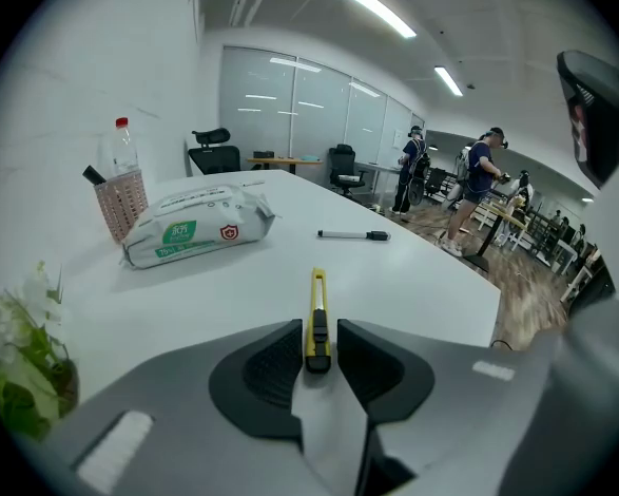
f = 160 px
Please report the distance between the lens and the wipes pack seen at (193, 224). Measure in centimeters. around 14.7 centimeters
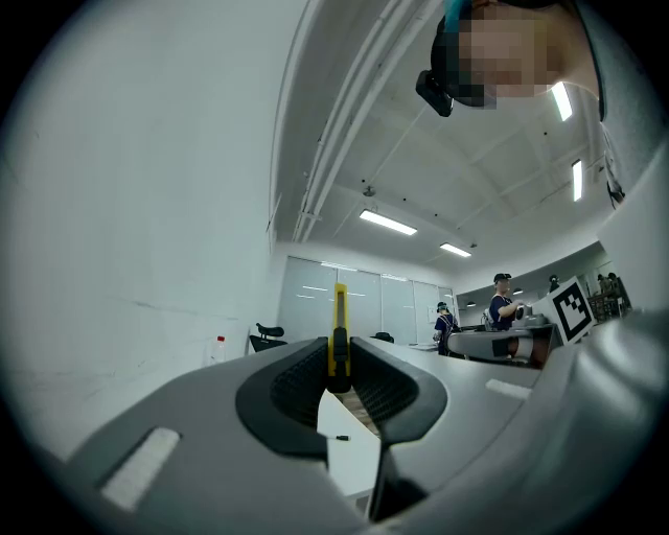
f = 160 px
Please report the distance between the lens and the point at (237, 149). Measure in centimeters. around 47.8 centimeters
